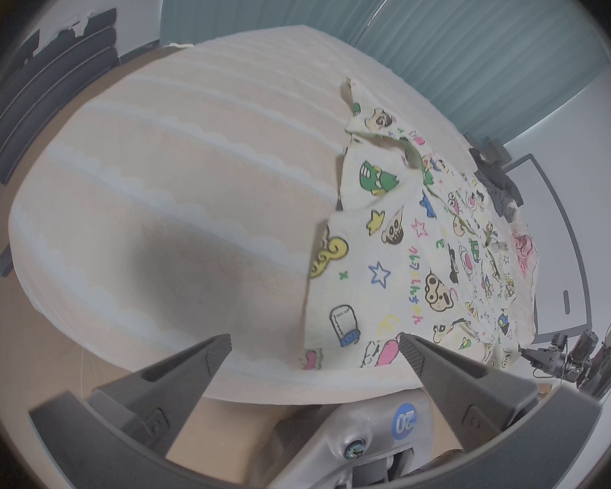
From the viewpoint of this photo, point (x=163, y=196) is 107mm away.
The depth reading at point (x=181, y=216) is 108mm.
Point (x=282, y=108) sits 194mm from the camera.
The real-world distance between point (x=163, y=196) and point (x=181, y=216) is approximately 23mm.
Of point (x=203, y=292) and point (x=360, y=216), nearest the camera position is point (x=203, y=292).
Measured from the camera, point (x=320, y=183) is 164mm away.
